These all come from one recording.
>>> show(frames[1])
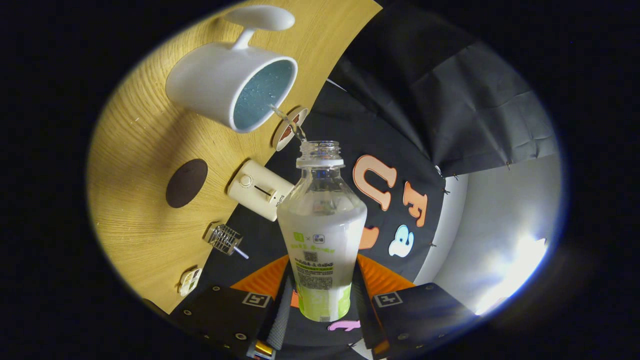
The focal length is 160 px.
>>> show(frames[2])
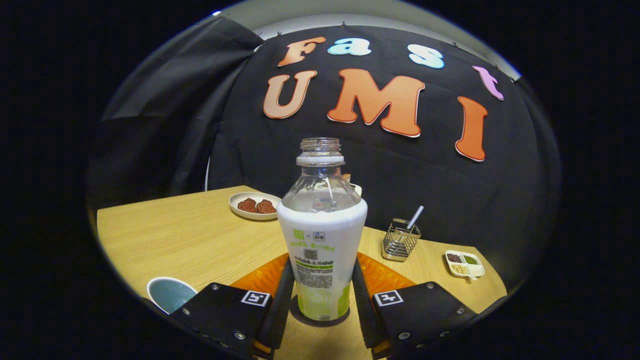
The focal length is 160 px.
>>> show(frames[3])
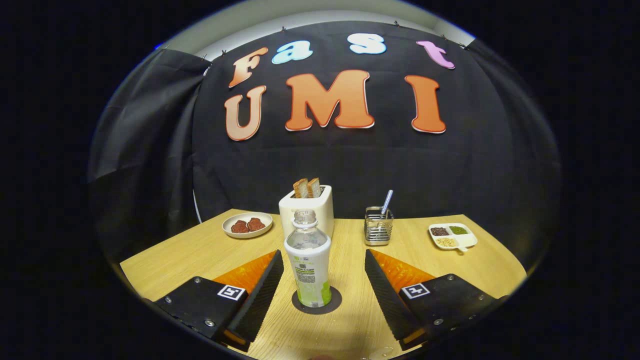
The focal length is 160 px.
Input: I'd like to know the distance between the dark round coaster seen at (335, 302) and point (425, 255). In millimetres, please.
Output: 249 mm.
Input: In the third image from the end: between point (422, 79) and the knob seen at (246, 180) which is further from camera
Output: Point (422, 79).
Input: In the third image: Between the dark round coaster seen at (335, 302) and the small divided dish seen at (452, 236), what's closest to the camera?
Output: The dark round coaster.
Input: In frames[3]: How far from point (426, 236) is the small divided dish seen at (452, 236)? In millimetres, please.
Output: 89 mm.
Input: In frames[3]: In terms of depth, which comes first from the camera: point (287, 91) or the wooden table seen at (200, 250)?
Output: The wooden table seen at (200, 250).
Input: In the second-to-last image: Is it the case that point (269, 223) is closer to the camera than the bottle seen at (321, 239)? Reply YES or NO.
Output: NO.
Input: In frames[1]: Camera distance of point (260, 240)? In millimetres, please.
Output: 576 mm.
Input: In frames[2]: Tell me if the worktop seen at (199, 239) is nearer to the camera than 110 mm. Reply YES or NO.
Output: NO.
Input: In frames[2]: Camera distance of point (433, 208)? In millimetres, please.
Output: 465 mm.
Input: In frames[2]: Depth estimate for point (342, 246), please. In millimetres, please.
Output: 89 mm.
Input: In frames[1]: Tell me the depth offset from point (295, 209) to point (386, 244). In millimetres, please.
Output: 699 mm.
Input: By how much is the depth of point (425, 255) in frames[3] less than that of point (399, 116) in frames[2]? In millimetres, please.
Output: 162 mm.
